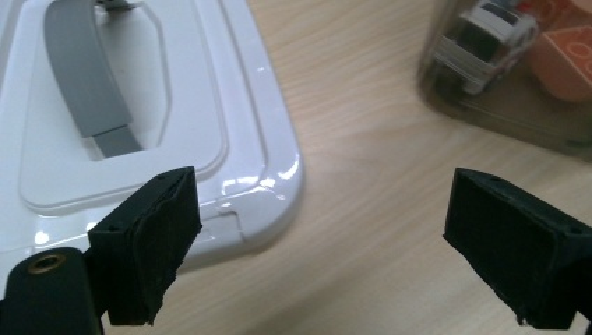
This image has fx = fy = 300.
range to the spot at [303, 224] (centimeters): 15.1
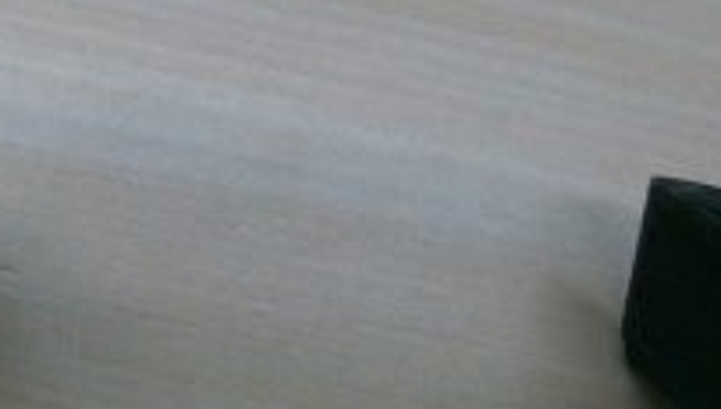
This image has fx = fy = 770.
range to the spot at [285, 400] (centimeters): 9.7
